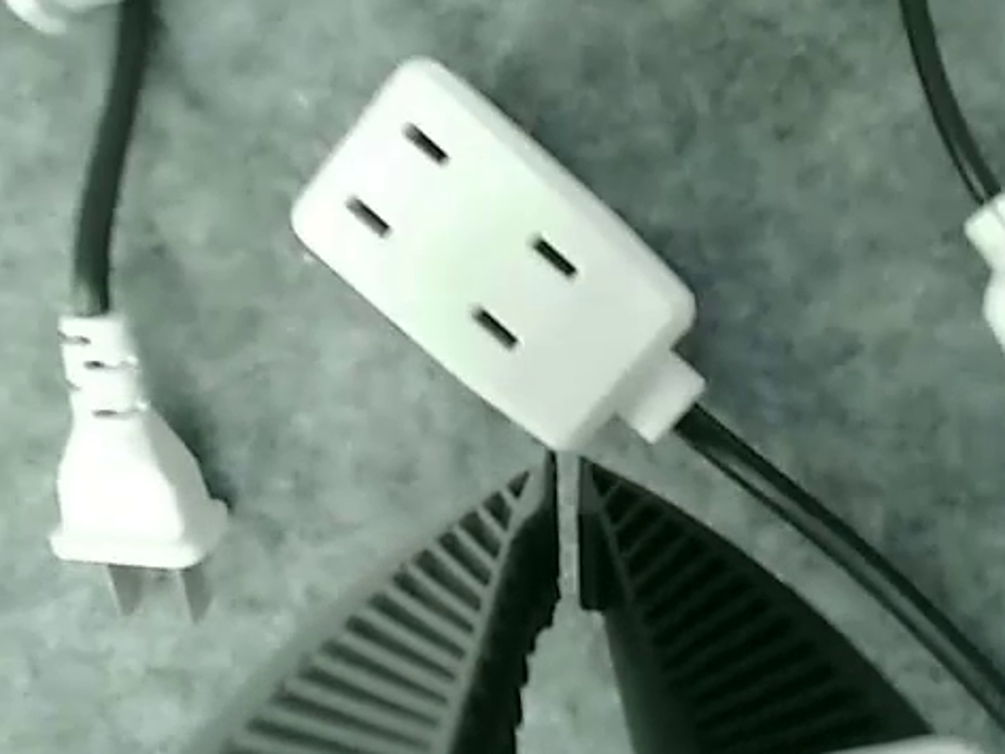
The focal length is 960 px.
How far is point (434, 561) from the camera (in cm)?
10.4
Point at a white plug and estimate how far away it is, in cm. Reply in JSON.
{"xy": [436, 211], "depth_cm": 11.3}
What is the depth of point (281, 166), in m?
0.130
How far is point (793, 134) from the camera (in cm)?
11.3
